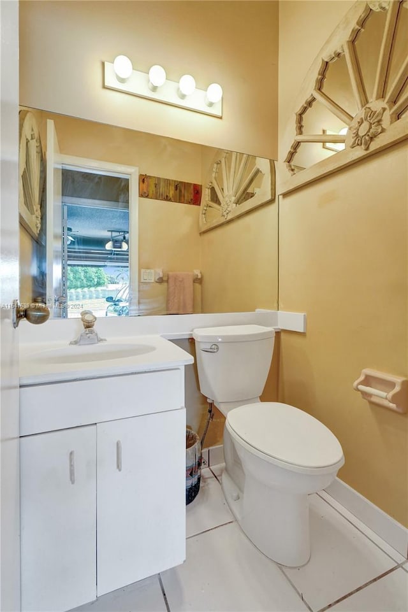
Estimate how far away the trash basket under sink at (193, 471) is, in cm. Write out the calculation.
Opposite edges: (189, 428), (188, 505)
Physical size: about 36.4 cm
Apparent size = sqrt((189 - 188)^2 + (505 - 428)^2) = 77 px
Focal length: about 280 px
Distance = focal length * physical size / apparent size = 280 * 36.4 / 77 = 132.4 cm
